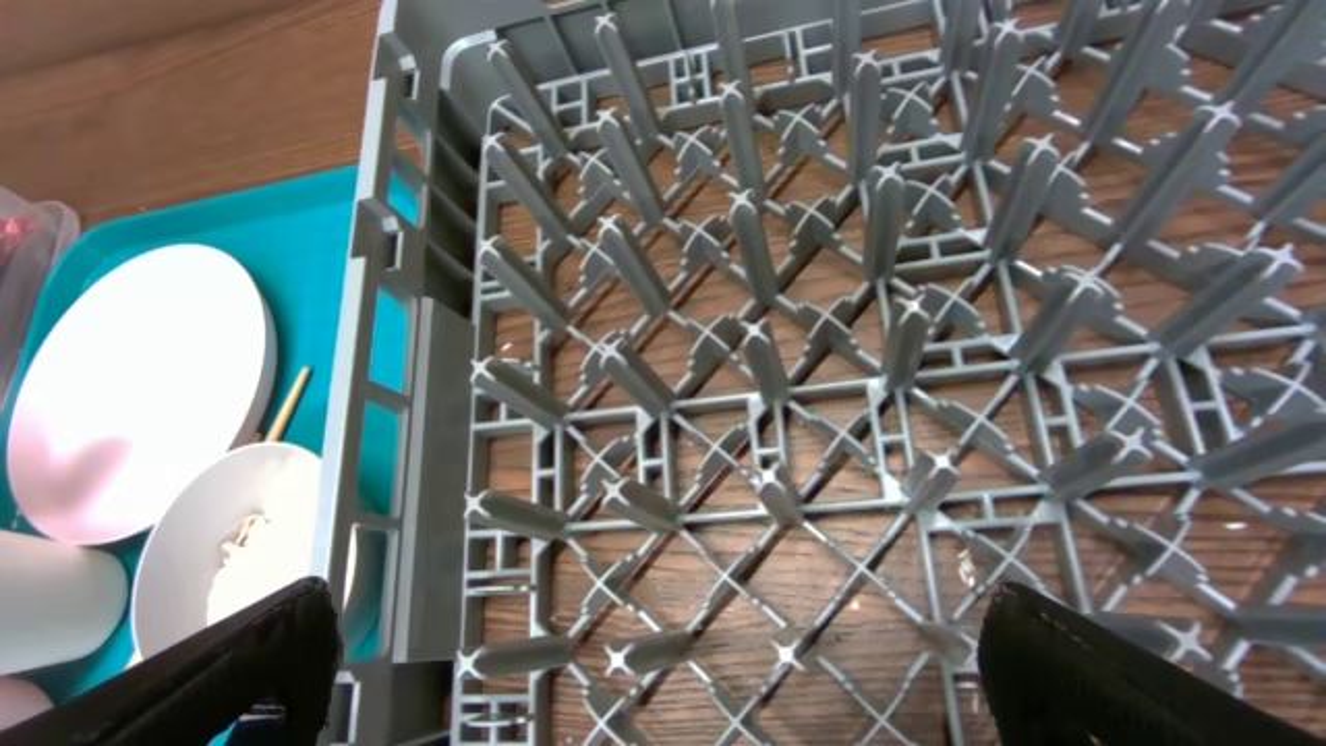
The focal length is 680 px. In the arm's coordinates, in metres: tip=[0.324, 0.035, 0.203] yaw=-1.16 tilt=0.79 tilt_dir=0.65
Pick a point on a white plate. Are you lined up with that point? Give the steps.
White plate: at (146, 392)
Where the gripper would land if lowered straight down: (772, 608)
Offset right in the image ~ -0.376 m
Offset up in the image ~ 0.123 m
Image right, in the arm's axes = (cos(yaw), sin(yaw)) = (cos(-1.16), sin(-1.16)) = (0.399, -0.917)
Image up, in the arm's axes = (-sin(yaw), cos(yaw)) = (0.917, 0.399)
Move = offset right * image right + offset up * image up = -0.376 * (0.399, -0.917) + 0.123 * (0.917, 0.399) = (-0.037, 0.394) m
Target = tip + move = (0.324, 0.035) + (-0.037, 0.394) = (0.287, 0.429) m
Distance to move = sqrt((-0.037)**2 + 0.394**2) = 0.396 m
Lined up (within 0.02 m)? 0.396 >= 0.02, so no
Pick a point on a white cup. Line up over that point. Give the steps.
White cup: at (63, 581)
Where the gripper would land if lowered straight down: (772, 608)
Offset right in the image ~ -0.359 m
Offset up in the image ~ 0.010 m
Image right, in the arm's axes = (cos(yaw), sin(yaw)) = (cos(-1.16), sin(-1.16)) = (0.399, -0.917)
Image up, in the arm's axes = (-sin(yaw), cos(yaw)) = (0.917, 0.399)
Move = offset right * image right + offset up * image up = -0.359 * (0.399, -0.917) + 0.010 * (0.917, 0.399) = (-0.134, 0.333) m
Target = tip + move = (0.324, 0.035) + (-0.134, 0.333) = (0.190, 0.368) m
Distance to move = sqrt((-0.134)**2 + 0.333**2) = 0.359 m
Lined up to begin with (within 0.02 m)? 0.359 >= 0.02, so no
